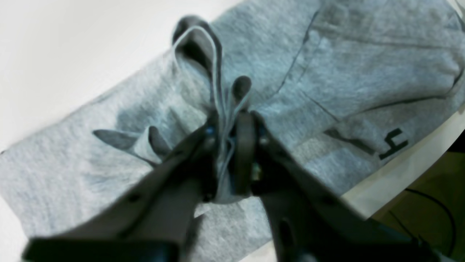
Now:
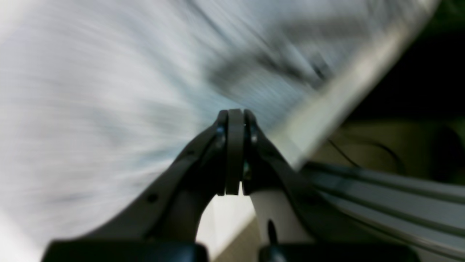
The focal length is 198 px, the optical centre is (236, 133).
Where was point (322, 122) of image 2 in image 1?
[383, 193]
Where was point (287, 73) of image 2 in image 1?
[350, 142]
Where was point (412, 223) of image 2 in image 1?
out of view
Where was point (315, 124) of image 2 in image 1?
[374, 196]
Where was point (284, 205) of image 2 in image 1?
on the gripper
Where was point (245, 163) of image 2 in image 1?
on the gripper
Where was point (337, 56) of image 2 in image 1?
[411, 123]
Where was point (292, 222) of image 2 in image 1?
on the gripper
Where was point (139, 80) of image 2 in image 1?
hidden
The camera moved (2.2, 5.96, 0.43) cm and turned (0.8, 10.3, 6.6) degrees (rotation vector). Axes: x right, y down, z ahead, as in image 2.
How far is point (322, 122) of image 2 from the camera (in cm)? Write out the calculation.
In image 1: (383, 193)
Lens distortion: small
Without the rotation = (383, 193) rotated by (-0.8, -10.3, -6.6) degrees = (339, 176)
Shift in y = 176 - 122 = 54 px
Pixels from centre = 176 - 133 = 43 px
Depth = (focal length × move down - pixels from centre × move ahead) / shift = (198 × 5.96 - 43 × 0.43) / 54 = (1180.08 - 18.49) / 54 = 1161.59 / 54 = 21.5 cm
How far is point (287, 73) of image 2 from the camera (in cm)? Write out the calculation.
In image 1: (350, 142)
Lens distortion: small
Without the rotation = (350, 142) rotated by (-0.8, -10.3, -6.6) degrees = (307, 134)
Shift in y = 134 - 73 = 61 px
Pixels from centre = 134 - 133 = 1 px
Depth = (focal length × move down - pixels from centre × move ahead) / shift = (198 × 5.96 - 1 × 0.43) / 61 = (1180.08 - 0.43) / 61 = 1179.65 / 61 = 19.3 cm
